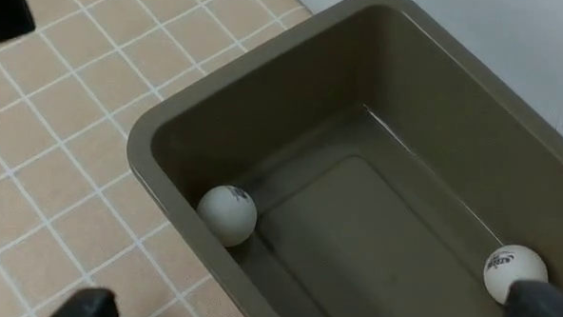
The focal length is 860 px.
By my estimate, the box at (247, 68) is 22 inches from the camera.
The camera depth at the point at (327, 200) is 24 inches.
The point at (549, 65) has a depth from the camera of 21 inches.
In camera coordinates, the point at (321, 1) has a depth of 27 inches.
The point at (198, 108) and the point at (306, 147) sit about 5 inches from each other.
The point at (198, 108) appears at a camera distance of 21 inches.
The z-distance from the camera to the point at (306, 147) is 25 inches.
The box at (247, 68) and the point at (321, 1) are 6 inches apart.
